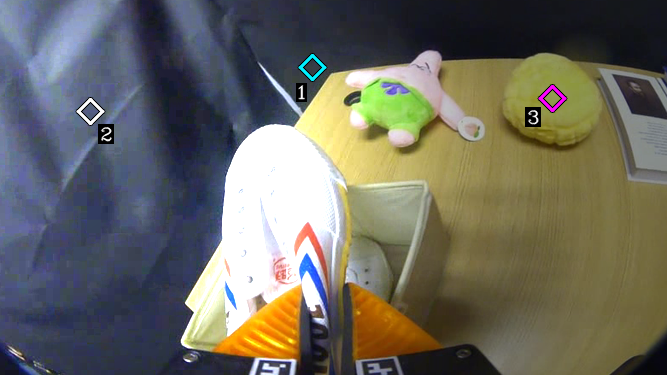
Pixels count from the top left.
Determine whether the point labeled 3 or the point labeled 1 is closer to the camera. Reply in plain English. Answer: Of the point labeled 3 and the point labeled 1, nearest the camera position is the point labeled 3.
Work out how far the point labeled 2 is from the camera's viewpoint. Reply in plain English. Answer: The camera's distance to the point labeled 2 comes out to 55.5 cm.
